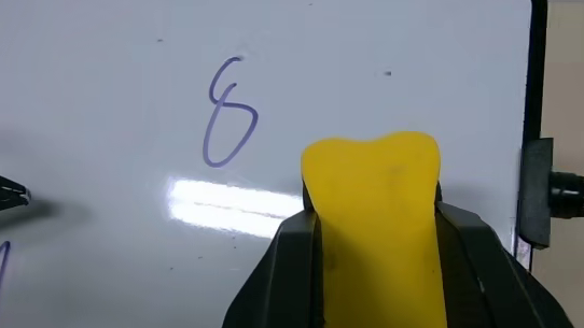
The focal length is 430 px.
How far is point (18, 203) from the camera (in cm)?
13.6
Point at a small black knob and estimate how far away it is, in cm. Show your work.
Pixel: (572, 193)
Opposite edges: (573, 174), (573, 216)
Apparent size = 216 - 174 = 42 px
Physical size ≈ 1.1 cm
Distance from the camera = focal length × physical size / apparent size = 430 × 1.1 / 42 = 11.3 cm
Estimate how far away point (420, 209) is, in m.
0.097
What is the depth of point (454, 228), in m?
0.083
